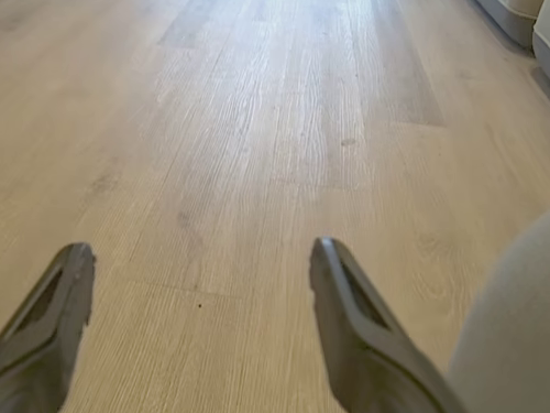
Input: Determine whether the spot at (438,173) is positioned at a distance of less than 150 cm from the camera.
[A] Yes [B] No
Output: [A]
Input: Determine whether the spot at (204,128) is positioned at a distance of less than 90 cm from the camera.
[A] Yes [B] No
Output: [B]
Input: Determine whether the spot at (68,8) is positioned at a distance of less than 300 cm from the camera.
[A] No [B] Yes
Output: [B]
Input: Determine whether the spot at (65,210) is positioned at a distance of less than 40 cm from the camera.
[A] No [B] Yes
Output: [A]
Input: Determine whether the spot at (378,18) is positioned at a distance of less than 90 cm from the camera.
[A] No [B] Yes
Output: [A]
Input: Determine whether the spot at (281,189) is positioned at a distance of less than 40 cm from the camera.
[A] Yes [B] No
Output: [B]
